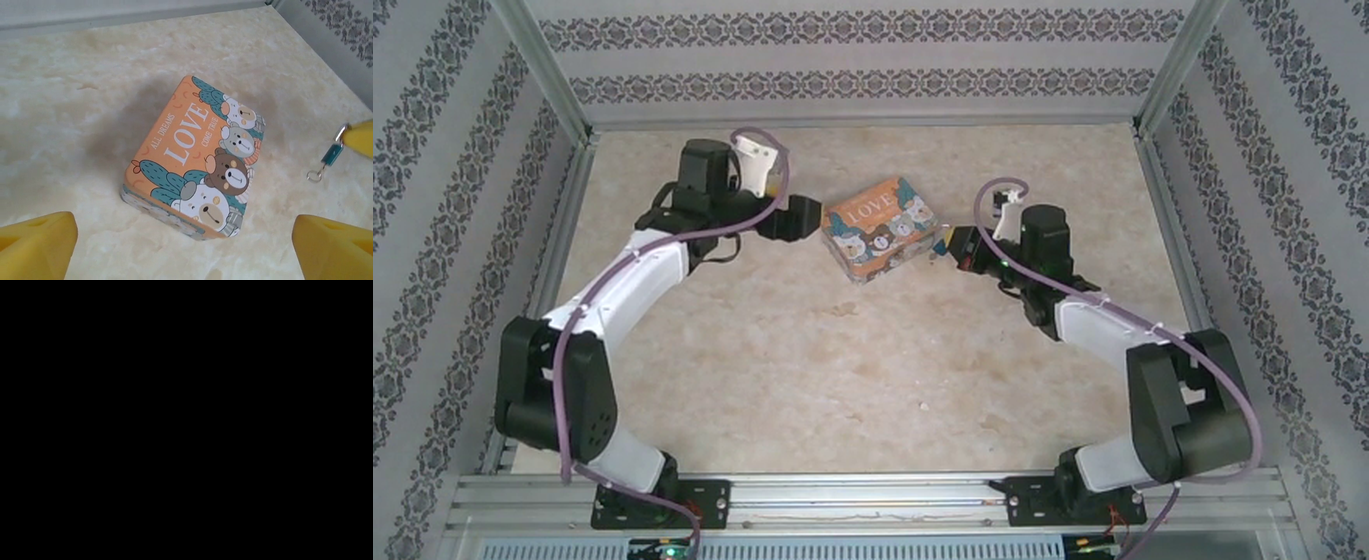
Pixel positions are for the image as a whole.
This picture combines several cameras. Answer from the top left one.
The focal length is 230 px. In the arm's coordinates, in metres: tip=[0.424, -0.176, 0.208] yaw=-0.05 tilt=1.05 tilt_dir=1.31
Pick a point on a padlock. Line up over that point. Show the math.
Padlock: at (332, 153)
Spot straight below the gripper: (123, 261)
Offset right in the image ≈ 0.198 m
Offset up in the image ≈ 0.103 m
Image right, in the arm's axes = (cos(yaw), sin(yaw)) = (cos(-0.05), sin(-0.05)) = (0.999, -0.050)
Image up, in the arm's axes = (-sin(yaw), cos(yaw)) = (0.050, 0.999)
Move = offset right × image right + offset up × image up = 0.198 × (0.999, -0.050) + 0.103 × (0.050, 0.999) = (0.203, 0.093) m
Goal = tip + move = (0.424, -0.176) + (0.203, 0.093) = (0.627, -0.083) m
Distance to move = √(0.203² + 0.093²) = 0.223 m
Lined up to begin with (within 0.02 m)? 0.223 ≥ 0.02, so no
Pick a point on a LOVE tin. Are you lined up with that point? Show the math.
LOVE tin: at (192, 158)
Spot straight below the gripper: (123, 261)
Offset right in the image ≈ 0.051 m
Offset up in the image ≈ 0.097 m
Image right, in the arm's axes = (cos(yaw), sin(yaw)) = (cos(-0.05), sin(-0.05)) = (0.999, -0.050)
Image up, in the arm's axes = (-sin(yaw), cos(yaw)) = (0.050, 0.999)
Move = offset right × image right + offset up × image up = 0.051 × (0.999, -0.050) + 0.097 × (0.050, 0.999) = (0.056, 0.094) m
Goal = tip + move = (0.424, -0.176) + (0.056, 0.094) = (0.480, -0.082) m
Distance to move = √(0.056² + 0.094²) = 0.109 m
Lined up (within 0.02 m)? 0.109 ≥ 0.02, so no
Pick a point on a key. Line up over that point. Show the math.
Key: at (339, 133)
Spot straight below the gripper: (123, 261)
Offset right in the image ≈ 0.199 m
Offset up in the image ≈ 0.121 m
Image right, in the arm's axes = (cos(yaw), sin(yaw)) = (cos(-0.05), sin(-0.05)) = (0.999, -0.050)
Image up, in the arm's axes = (-sin(yaw), cos(yaw)) = (0.050, 0.999)
Move = offset right × image right + offset up × image up = 0.199 × (0.999, -0.050) + 0.121 × (0.050, 0.999) = (0.205, 0.111) m
Goal = tip + move = (0.424, -0.176) + (0.205, 0.111) = (0.629, -0.065) m
Distance to move = √(0.205² + 0.111²) = 0.233 m
Lined up to begin with (within 0.02 m)? 0.233 ≥ 0.02, so no
